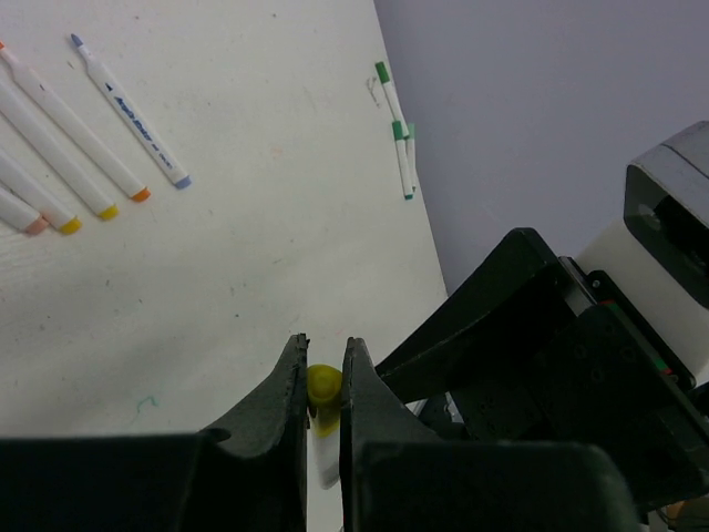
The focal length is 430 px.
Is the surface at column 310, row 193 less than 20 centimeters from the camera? No.
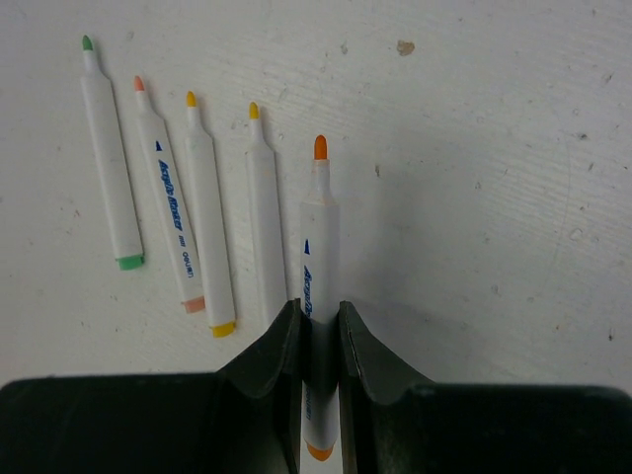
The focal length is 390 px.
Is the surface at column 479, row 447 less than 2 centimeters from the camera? No.
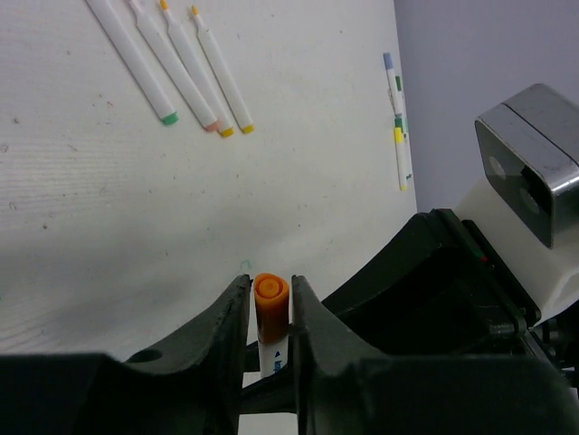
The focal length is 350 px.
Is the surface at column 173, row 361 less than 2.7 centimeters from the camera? No.
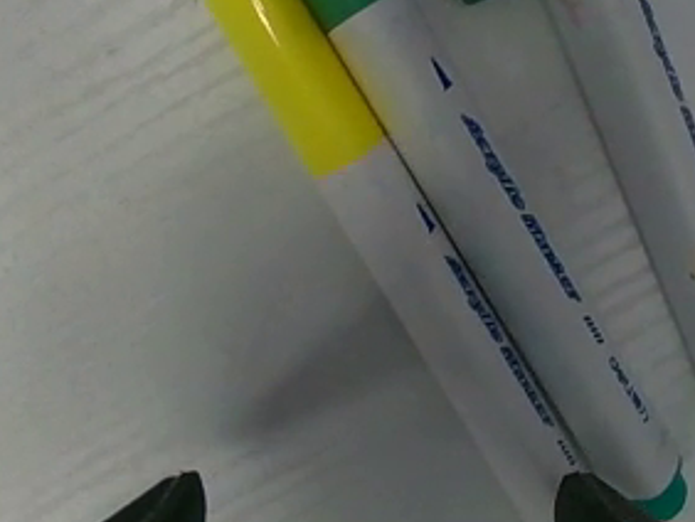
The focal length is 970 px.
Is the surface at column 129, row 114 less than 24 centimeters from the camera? Yes.
